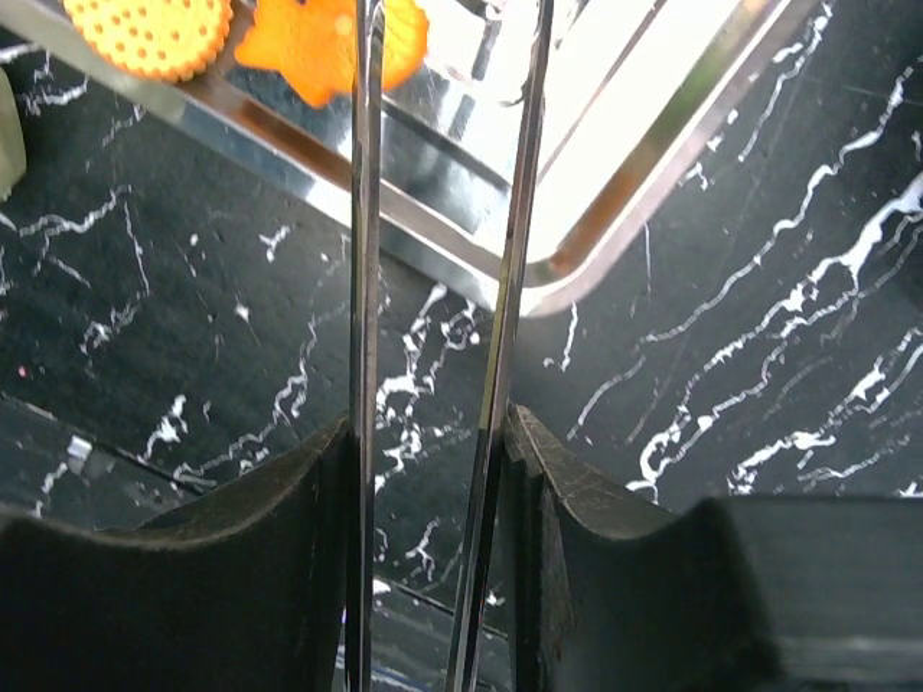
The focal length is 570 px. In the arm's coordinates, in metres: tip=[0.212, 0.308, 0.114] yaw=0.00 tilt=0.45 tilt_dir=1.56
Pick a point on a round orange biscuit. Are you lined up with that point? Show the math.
Round orange biscuit: pixel (159, 39)
Where the gripper would land: (436, 294)
Gap right in the image ~ -0.085 m
Gap up in the image ~ 0.092 m
Image right, in the arm's axes = (cos(yaw), sin(yaw)) = (cos(0.00), sin(0.00)) = (1.000, 0.000)
Image up, in the arm's axes = (-sin(yaw), cos(yaw)) = (0.000, 1.000)
Move = gap right * image right + gap up * image up = -0.085 * (1.000, 0.000) + 0.092 * (0.000, 1.000) = (-0.085, 0.092) m
Goal = tip + move = (0.212, 0.308) + (-0.085, 0.092) = (0.127, 0.400) m
Length of the move = sqrt((-0.085)**2 + 0.092**2) = 0.125 m
Lined up (within 0.02 m)? 0.125 >= 0.02, so no
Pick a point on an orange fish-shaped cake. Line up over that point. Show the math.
Orange fish-shaped cake: pixel (303, 42)
Where the gripper would land: (436, 294)
Gap right in the image ~ -0.041 m
Gap up in the image ~ 0.092 m
Image right, in the arm's axes = (cos(yaw), sin(yaw)) = (cos(0.00), sin(0.00)) = (1.000, 0.000)
Image up, in the arm's axes = (-sin(yaw), cos(yaw)) = (0.000, 1.000)
Move = gap right * image right + gap up * image up = -0.041 * (1.000, 0.000) + 0.092 * (0.000, 1.000) = (-0.041, 0.092) m
Goal = tip + move = (0.212, 0.308) + (-0.041, 0.092) = (0.171, 0.400) m
Length of the move = sqrt((-0.041)**2 + 0.092**2) = 0.101 m
Lined up already (within 0.02 m)? 0.101 >= 0.02, so no
